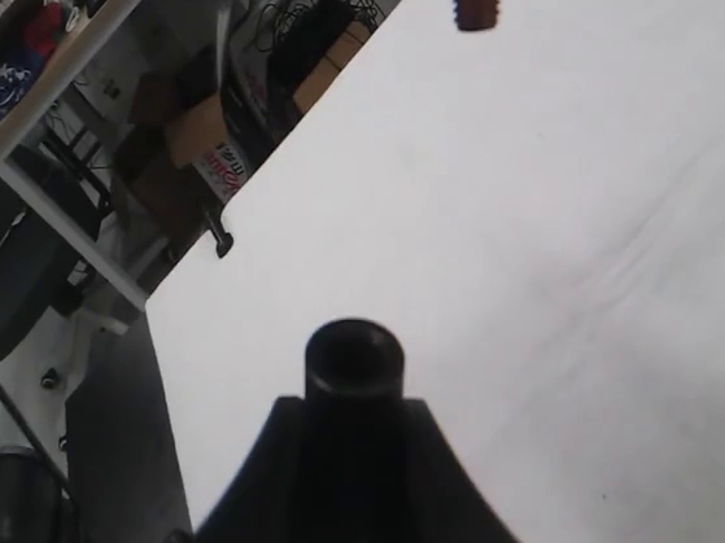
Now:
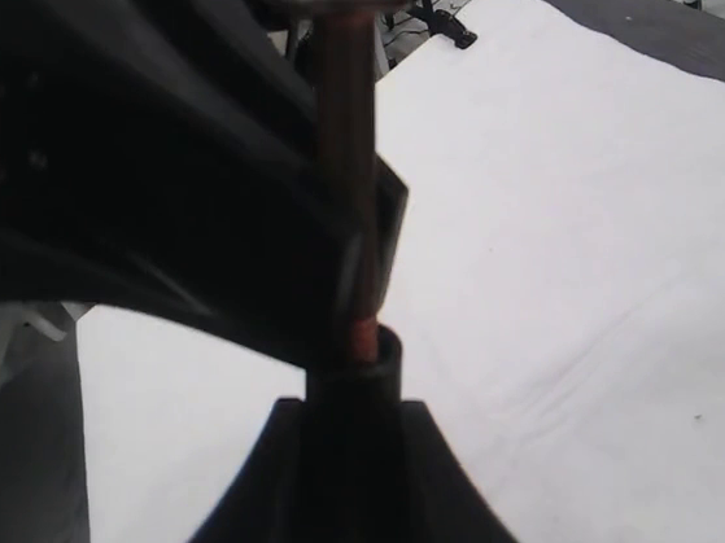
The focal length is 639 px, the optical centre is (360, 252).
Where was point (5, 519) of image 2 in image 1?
[106, 495]
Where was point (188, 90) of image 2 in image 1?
moved
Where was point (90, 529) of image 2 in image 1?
[185, 488]
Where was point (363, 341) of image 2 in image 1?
moved
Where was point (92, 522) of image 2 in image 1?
[187, 482]
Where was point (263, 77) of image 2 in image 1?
moved
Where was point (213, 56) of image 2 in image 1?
moved
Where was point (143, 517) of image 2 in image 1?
[233, 468]
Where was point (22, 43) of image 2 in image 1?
out of view
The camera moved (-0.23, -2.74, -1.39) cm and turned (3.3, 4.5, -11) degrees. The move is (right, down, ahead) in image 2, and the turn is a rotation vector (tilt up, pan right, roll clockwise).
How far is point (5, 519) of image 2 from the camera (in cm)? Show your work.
In image 1: (106, 495)
Lens distortion: small
With the camera's turn undone = (106, 495) rotated by (-3.3, -4.5, 11) degrees = (-9, 487)
Disparity in y = 487 − 519 = -32 px
Pixels from centre = 487 − 252 = 235 px
Depth = (focal length × move down − pixels from centre × move ahead) ÷ disparity = (639 × (-2.74) − 235 × (-1.39)) ÷ (-32) = (-1750.86 − (-326.65)) ÷ (-32) = -1424.21 ÷ (-32) = 44.5 cm
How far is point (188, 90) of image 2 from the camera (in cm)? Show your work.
In image 1: it moved, so can't triangulate
Estimated depth ≈ 8.3 cm
